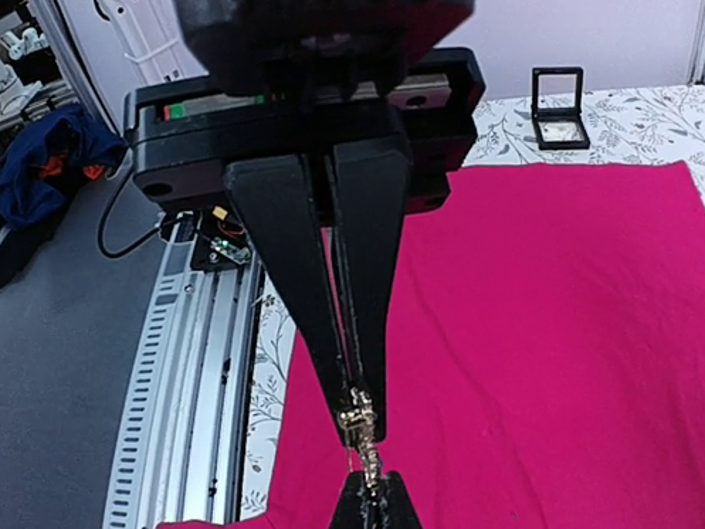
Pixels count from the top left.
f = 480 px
Which of the point at <660, 238> and the point at <278, 524> is the camera farther from?
=> The point at <660, 238>
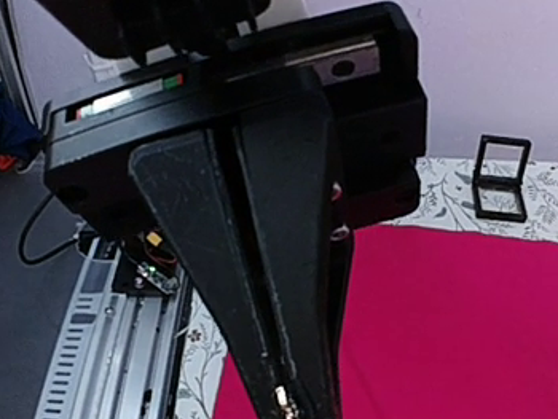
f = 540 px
Which of the point at <459, 152> and the point at <491, 416> is the camera farther from?
=> The point at <459, 152>
